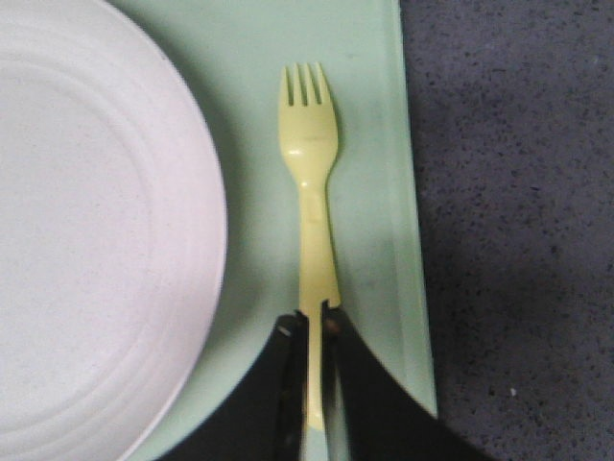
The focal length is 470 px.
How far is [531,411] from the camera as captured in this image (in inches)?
7.81

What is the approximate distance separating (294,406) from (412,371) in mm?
133

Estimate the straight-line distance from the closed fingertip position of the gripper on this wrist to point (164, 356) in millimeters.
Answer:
93

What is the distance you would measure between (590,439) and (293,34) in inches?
8.50

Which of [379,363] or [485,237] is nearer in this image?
[379,363]

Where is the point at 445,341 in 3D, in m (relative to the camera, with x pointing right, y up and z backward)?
(0.060, -0.052, -0.203)

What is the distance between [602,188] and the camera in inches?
8.24

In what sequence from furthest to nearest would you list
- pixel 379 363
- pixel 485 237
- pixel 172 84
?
pixel 485 237
pixel 172 84
pixel 379 363

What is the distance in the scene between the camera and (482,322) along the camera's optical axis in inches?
8.00

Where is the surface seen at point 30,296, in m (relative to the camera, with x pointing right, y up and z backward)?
(-0.116, -0.033, -0.203)

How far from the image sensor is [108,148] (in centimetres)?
20.8

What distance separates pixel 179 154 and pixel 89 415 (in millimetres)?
112

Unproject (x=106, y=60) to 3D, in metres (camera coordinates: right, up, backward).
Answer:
(-0.084, 0.068, -0.202)

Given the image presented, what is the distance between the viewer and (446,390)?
200 mm

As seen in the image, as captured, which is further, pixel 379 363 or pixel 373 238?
pixel 373 238

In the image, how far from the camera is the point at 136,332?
0.20m

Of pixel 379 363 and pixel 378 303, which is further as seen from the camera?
pixel 378 303

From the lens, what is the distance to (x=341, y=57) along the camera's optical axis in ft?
0.71

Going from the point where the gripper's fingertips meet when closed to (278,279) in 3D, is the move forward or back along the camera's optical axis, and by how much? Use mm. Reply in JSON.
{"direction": "forward", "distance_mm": 89}

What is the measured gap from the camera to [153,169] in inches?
8.05

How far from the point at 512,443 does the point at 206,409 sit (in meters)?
0.13

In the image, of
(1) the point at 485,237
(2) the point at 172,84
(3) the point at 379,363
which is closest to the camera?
(3) the point at 379,363

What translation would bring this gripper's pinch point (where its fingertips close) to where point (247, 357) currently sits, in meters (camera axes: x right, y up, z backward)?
(-0.027, -0.027, -0.086)

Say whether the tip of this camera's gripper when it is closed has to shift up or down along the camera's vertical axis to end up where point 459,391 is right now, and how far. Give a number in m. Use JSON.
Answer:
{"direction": "down", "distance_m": 0.040}

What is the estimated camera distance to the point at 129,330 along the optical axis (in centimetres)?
20.0

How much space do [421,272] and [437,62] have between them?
9.7cm
